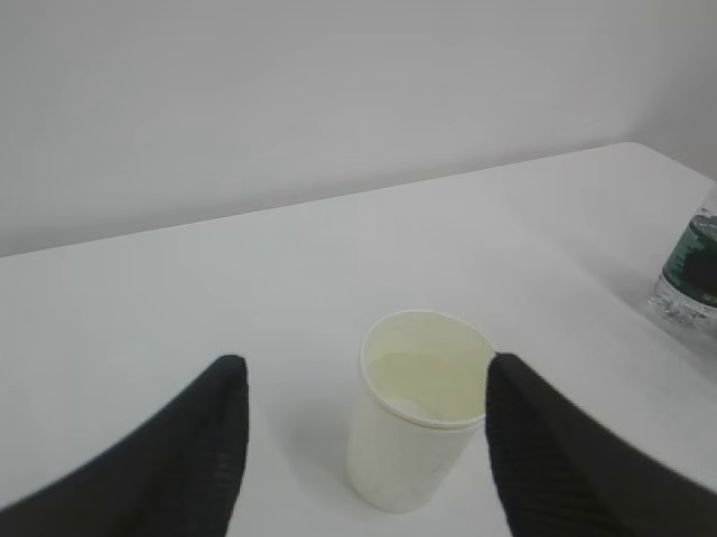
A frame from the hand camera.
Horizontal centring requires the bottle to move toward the left.
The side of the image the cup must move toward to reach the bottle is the right.
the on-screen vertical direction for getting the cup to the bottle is up
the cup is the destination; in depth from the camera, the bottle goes closer
